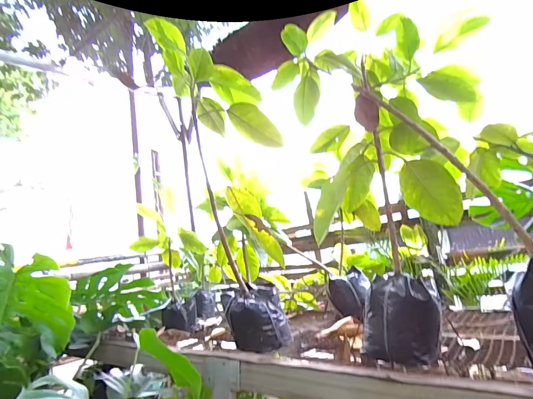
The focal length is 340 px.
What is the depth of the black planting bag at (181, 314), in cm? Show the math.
Endpoints: (161, 314), (197, 314)
Actual size: about 16.4 cm
Size in the image = 197 - 161 = 36 px
Distance from the camera = focal length * actual size / size in the image = 340 * 16.4 / 36 = 154.9 cm
